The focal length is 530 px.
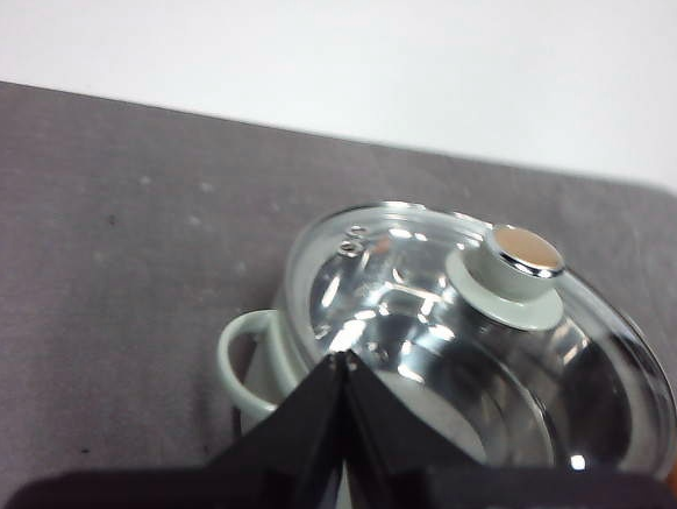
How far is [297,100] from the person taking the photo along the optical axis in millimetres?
759

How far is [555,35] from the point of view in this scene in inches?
30.53

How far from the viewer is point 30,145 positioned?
564 mm

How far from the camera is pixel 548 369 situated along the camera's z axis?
374 mm

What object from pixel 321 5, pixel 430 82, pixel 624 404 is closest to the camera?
pixel 624 404

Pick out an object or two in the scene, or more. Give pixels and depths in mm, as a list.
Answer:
- lid (426,318): 385 mm

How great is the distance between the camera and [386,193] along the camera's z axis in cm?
69.1

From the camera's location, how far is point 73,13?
2.063ft

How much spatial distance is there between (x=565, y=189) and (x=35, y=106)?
2.521 feet

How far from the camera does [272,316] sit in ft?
0.957

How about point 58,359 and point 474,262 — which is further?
point 58,359

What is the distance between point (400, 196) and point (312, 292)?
40.7cm

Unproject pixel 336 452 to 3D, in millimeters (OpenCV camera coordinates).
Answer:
(0, 42, 113)

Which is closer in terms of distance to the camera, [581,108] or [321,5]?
[321,5]

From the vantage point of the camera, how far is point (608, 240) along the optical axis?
758mm

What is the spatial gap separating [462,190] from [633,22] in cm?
35.9

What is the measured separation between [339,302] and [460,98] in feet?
1.847

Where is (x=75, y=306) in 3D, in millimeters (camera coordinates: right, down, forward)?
(-205, 41, 414)
